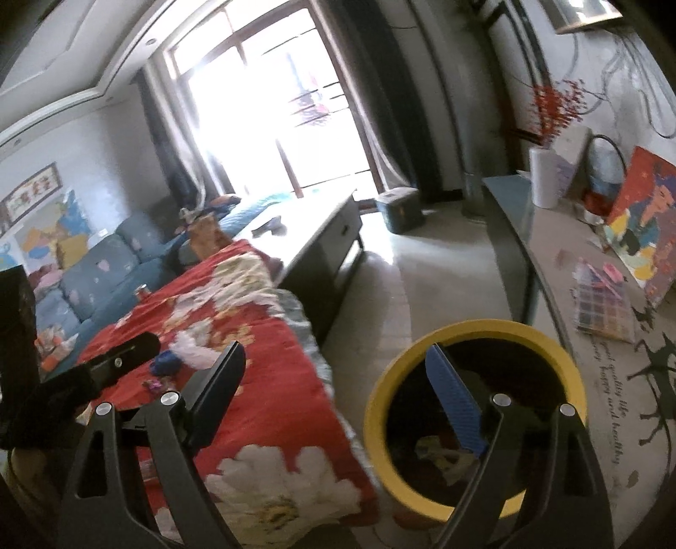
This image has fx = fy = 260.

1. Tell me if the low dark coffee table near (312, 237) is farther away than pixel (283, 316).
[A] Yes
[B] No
A
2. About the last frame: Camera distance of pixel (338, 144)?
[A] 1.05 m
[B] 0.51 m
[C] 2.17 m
C
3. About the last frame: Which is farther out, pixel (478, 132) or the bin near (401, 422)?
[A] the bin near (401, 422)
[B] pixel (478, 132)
B
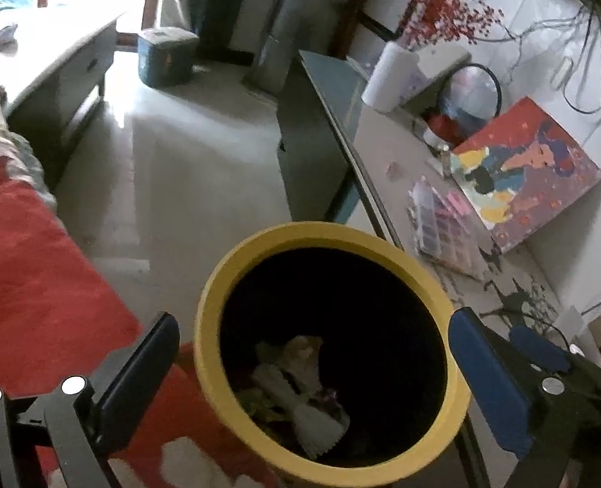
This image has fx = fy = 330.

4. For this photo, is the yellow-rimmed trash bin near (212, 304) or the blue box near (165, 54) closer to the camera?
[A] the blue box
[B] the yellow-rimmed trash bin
B
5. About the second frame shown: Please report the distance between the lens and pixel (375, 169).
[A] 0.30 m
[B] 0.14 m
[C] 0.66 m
C
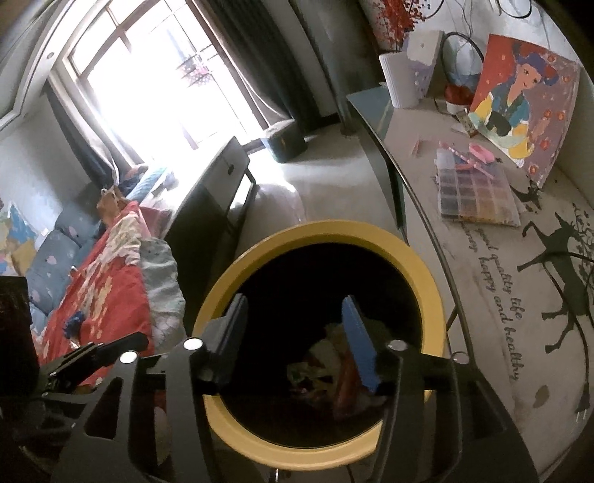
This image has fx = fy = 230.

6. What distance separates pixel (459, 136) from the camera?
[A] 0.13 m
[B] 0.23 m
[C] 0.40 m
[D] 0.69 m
C
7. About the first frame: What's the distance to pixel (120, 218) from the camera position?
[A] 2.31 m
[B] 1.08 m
A
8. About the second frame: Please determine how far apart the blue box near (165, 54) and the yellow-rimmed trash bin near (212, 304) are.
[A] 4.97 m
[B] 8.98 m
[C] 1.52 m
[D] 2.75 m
C
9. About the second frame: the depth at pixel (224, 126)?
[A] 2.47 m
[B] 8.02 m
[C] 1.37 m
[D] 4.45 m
C
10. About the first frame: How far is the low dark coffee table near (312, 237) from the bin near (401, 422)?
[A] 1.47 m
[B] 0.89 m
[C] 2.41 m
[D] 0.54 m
B
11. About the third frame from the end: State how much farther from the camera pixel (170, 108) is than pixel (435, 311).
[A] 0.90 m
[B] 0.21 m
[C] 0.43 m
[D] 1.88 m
A
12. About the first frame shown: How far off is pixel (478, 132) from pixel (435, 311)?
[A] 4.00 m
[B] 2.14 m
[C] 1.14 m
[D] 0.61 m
C
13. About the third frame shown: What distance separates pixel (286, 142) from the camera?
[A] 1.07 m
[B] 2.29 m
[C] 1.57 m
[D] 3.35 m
C
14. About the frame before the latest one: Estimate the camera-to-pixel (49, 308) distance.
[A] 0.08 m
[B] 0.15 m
B
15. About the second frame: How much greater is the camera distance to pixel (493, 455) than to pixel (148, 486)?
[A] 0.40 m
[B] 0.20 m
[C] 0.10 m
B
